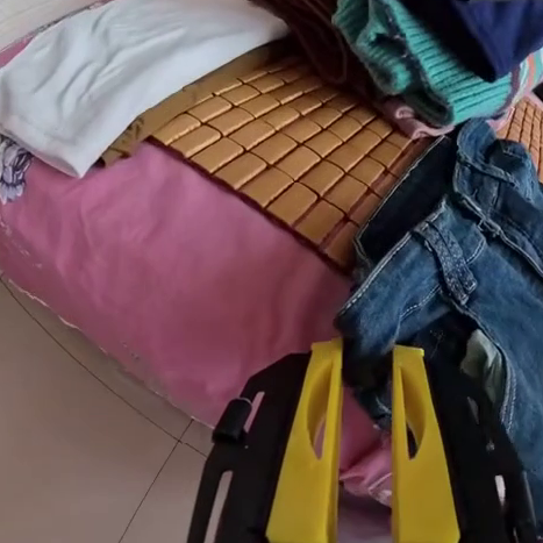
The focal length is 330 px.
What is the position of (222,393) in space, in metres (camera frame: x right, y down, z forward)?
(-0.035, 0.079, 0.212)

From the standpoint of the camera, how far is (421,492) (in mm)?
55

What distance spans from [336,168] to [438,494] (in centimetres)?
28.0

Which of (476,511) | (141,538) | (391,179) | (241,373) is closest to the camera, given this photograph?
(476,511)

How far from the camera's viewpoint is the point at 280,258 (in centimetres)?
23.8

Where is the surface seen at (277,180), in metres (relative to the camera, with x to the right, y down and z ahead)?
(0.002, -0.074, 0.270)

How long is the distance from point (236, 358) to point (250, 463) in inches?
5.50

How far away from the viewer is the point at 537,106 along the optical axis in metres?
0.705

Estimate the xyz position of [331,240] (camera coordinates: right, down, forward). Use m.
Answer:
(0.045, -0.024, 0.249)

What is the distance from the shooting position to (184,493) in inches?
23.53

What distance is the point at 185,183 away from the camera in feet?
0.849

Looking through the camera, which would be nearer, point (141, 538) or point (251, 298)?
point (251, 298)

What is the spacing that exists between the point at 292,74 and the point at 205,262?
27.7 cm

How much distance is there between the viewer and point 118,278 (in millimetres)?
230

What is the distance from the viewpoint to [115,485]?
0.584 m

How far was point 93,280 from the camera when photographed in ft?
0.770

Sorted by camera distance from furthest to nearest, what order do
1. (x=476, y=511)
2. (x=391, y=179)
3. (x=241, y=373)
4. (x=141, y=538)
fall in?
(x=141, y=538) > (x=391, y=179) > (x=241, y=373) > (x=476, y=511)

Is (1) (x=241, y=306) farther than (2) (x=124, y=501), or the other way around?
(2) (x=124, y=501)

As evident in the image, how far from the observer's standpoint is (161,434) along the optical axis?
654 mm

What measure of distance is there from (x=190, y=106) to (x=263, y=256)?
0.177 metres

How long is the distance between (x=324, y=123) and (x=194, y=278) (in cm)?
21.3

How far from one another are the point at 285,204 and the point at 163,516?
0.681 metres
